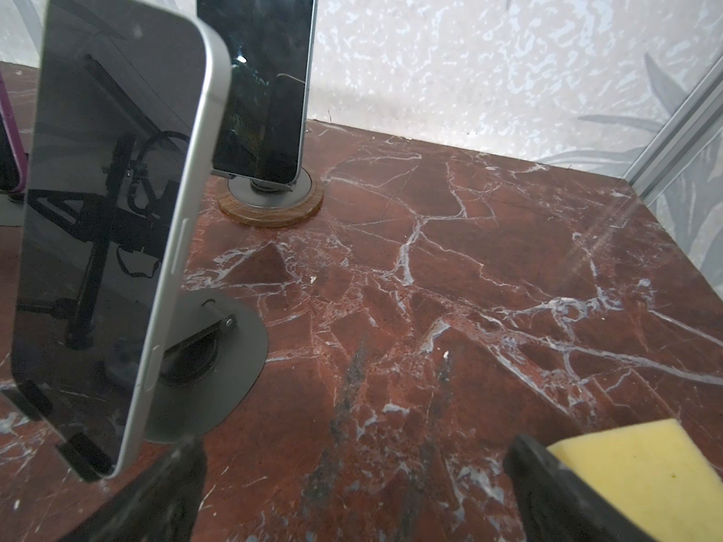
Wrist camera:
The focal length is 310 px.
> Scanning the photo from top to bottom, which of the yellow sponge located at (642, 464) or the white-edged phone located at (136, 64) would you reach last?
the yellow sponge
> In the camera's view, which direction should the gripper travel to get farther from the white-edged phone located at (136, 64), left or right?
right
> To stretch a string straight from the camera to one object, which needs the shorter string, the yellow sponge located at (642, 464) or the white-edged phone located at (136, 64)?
the white-edged phone
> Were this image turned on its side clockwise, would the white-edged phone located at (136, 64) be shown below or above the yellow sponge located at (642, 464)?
above
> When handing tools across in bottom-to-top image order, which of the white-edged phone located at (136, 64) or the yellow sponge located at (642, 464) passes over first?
the yellow sponge
